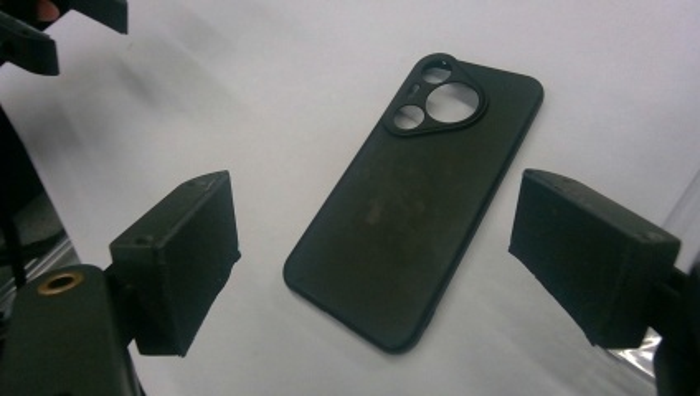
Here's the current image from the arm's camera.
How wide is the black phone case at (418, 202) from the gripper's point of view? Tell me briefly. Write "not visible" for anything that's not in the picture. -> Roughly 0.075 meters.
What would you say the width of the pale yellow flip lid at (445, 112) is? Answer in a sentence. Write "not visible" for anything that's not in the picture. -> not visible
